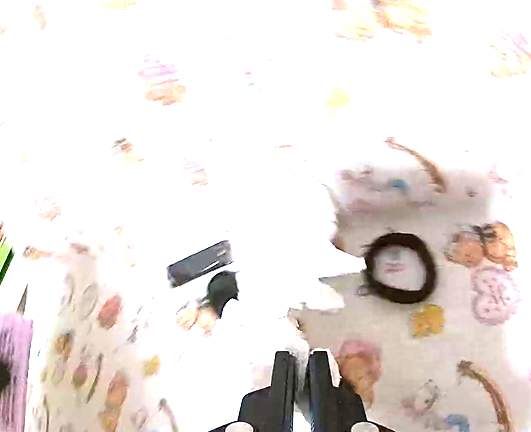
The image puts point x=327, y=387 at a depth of 9 centimetres.
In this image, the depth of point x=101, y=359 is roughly 24 centimetres.
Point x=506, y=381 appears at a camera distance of 11 centimetres.
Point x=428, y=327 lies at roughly 14 centimetres from the camera.
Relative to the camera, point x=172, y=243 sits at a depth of 25 centimetres.
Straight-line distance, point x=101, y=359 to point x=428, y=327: 23 centimetres.
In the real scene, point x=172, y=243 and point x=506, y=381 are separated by 22 centimetres, point to point.
